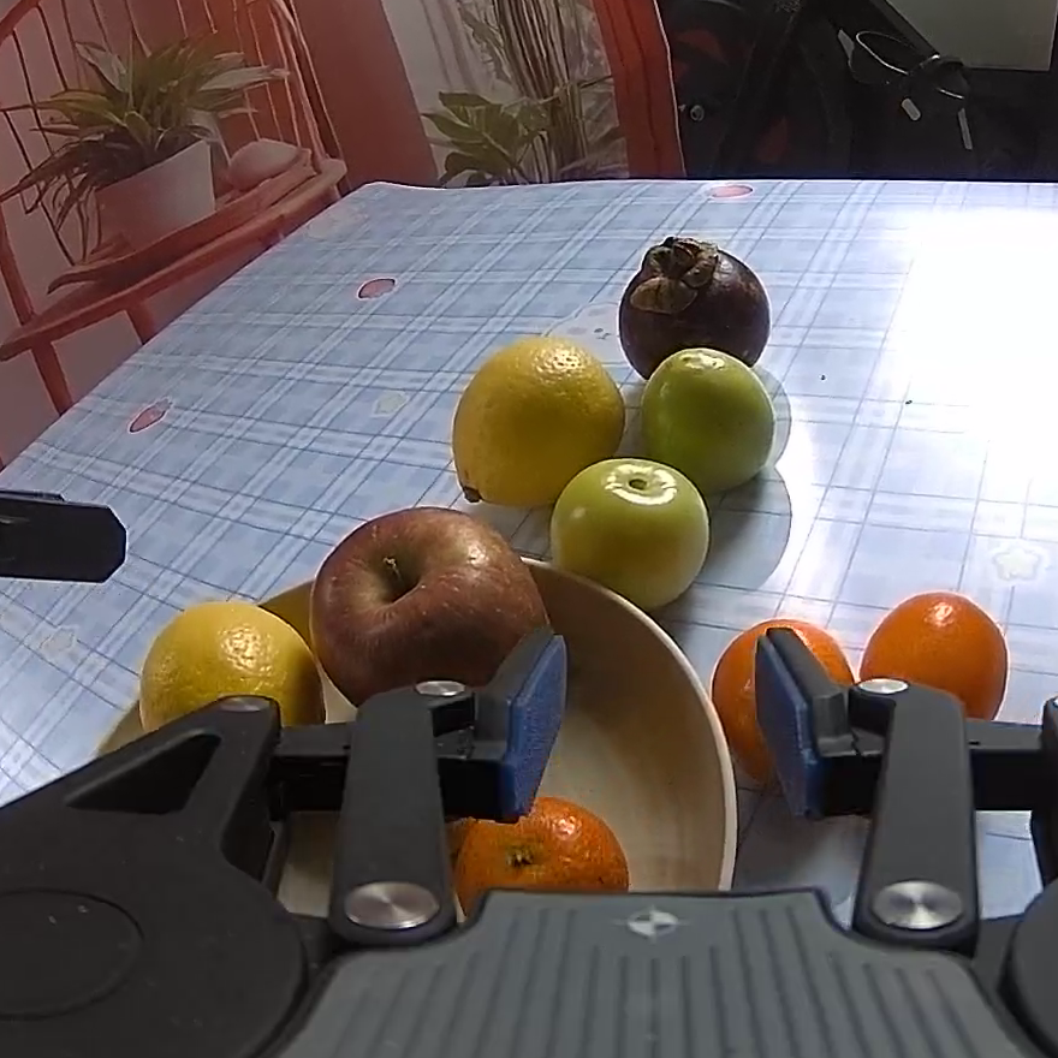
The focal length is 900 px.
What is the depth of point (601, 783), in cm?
22.0
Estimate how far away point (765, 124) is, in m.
1.279
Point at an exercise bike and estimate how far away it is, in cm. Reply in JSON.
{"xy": [795, 70], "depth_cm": 117.9}
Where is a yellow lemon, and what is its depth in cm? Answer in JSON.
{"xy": [541, 411], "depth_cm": 29.7}
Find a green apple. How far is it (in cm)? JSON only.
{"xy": [629, 521], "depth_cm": 25.4}
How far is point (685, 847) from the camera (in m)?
0.191
